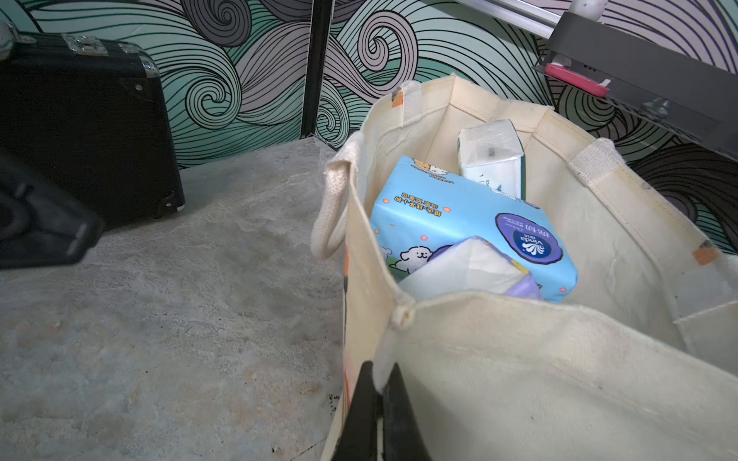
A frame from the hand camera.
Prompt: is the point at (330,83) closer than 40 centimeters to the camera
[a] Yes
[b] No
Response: [b]

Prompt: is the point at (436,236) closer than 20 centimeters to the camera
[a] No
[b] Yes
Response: [b]

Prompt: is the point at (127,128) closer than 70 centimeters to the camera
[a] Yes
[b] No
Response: [a]

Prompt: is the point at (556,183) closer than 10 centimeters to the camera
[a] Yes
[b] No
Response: [b]

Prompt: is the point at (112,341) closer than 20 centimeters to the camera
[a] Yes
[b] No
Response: [b]

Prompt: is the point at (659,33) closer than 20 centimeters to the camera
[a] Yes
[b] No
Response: [b]

